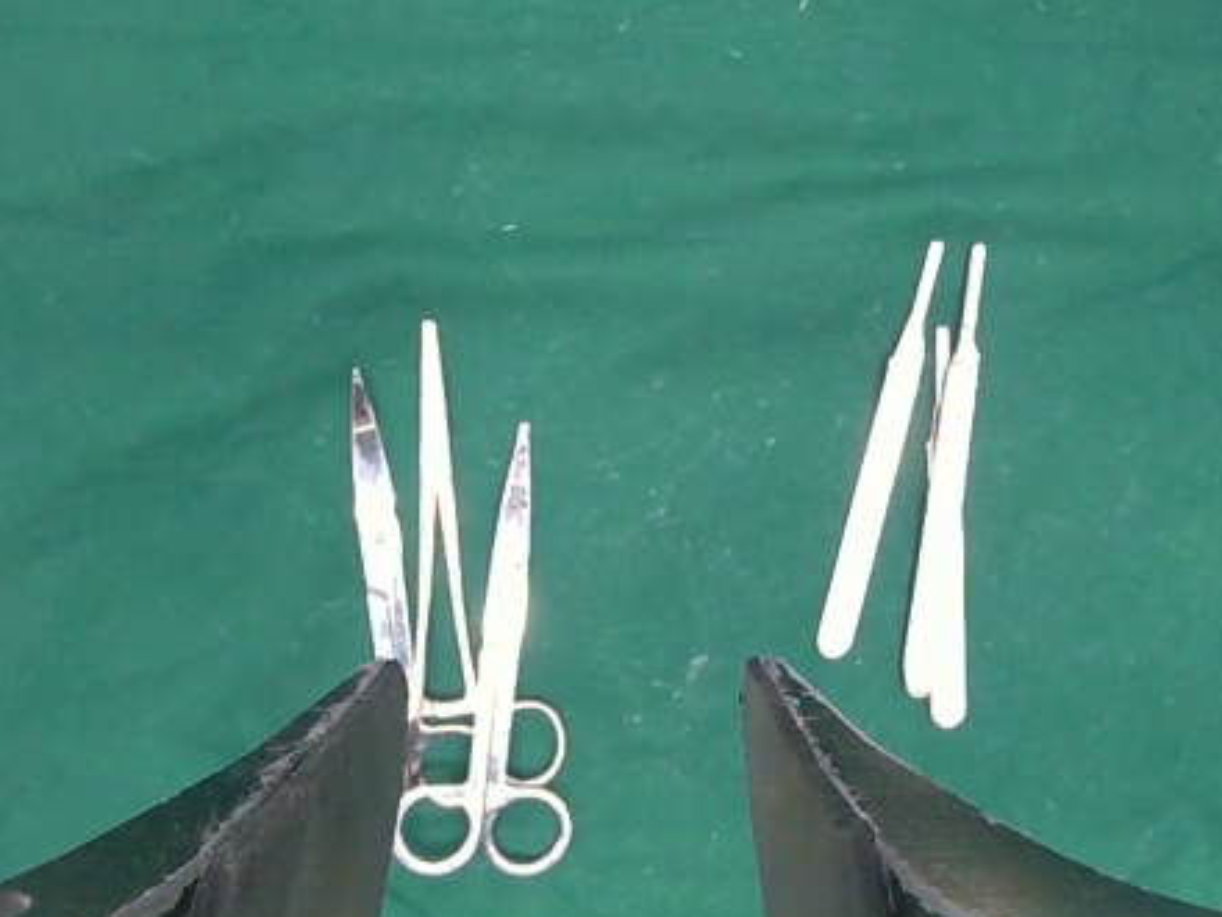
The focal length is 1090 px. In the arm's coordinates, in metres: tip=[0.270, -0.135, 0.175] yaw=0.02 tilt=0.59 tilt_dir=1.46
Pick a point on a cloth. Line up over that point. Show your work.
Cloth: at (184, 104)
Going straight down, the gripper lands at: (552, 438)
Gap right in the image ≈ -0.090 m
Gap up in the image ≈ 0.088 m
Image right, in the arm's axes = (cos(yaw), sin(yaw)) = (cos(0.02), sin(0.02)) = (1.000, 0.020)
Image up, in the arm's axes = (-sin(yaw), cos(yaw)) = (-0.020, 1.000)
Move = gap right × image right + gap up × image up = -0.090 × (1.000, 0.020) + 0.088 × (-0.020, 1.000) = (-0.092, 0.086) m
Target = tip + move = (0.270, -0.135) + (-0.092, 0.086) = (0.178, -0.049) m
Distance to move = √((-0.092)² + 0.086²) = 0.126 m
Lined up before moving (within 0.02 m)? 0.126 ≥ 0.02, so no
